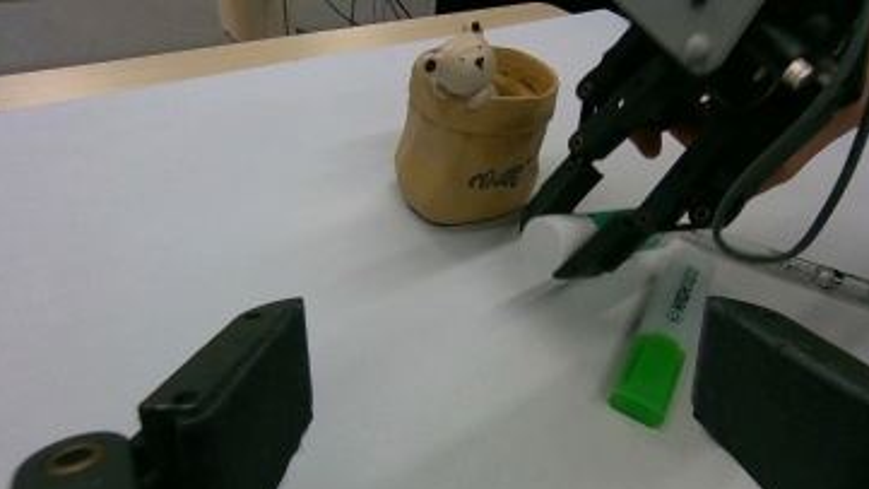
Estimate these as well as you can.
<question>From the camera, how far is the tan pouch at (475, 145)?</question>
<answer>approximately 26.6 cm</answer>
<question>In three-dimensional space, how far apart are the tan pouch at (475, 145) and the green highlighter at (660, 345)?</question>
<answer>approximately 13.3 cm</answer>
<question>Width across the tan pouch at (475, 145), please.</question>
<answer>approximately 7.3 cm</answer>
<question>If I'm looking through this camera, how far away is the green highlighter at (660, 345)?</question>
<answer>approximately 24.1 cm</answer>
